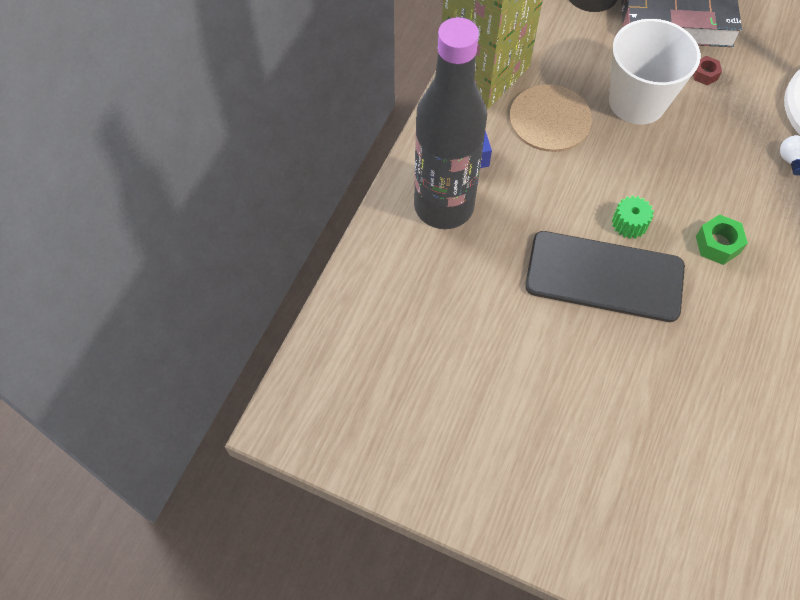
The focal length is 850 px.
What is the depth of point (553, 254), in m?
0.806
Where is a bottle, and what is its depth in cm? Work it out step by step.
Location: (450, 131)
Edges: (416, 122), (485, 124)
Apparent size = √((485 − 416)² + (124 − 122)²) = 69 px
Physical size ≈ 5.7 cm
Depth = focal length × physical size ÷ apparent size = 850 × 5.7 ÷ 69 = 70.2 cm
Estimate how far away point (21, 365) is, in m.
0.999
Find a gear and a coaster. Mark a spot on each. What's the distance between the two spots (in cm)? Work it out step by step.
Gear: pixel (632, 217), depth ≈ 80.6 cm
Coaster: pixel (550, 118), depth ≈ 88.4 cm
Difference across the image ≈ 12.8 cm
Depth difference = 88.4 − 80.6 = 7.8 cm
Total distance = √(difference across the image² + depth difference²) = √(12.8² + 7.8²) = 15.0 cm
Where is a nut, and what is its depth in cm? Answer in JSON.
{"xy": [709, 66], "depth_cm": 91.4}
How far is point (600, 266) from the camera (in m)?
0.800
